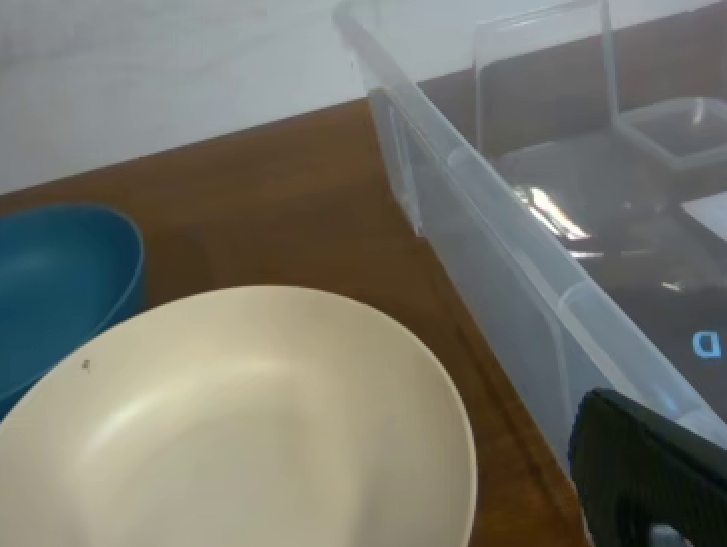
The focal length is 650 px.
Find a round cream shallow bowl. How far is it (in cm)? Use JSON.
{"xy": [248, 431], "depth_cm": 31.3}
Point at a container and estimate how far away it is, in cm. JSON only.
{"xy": [639, 79], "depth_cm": 46.5}
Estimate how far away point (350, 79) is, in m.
0.62
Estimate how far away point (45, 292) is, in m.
0.45
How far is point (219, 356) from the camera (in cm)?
33.2
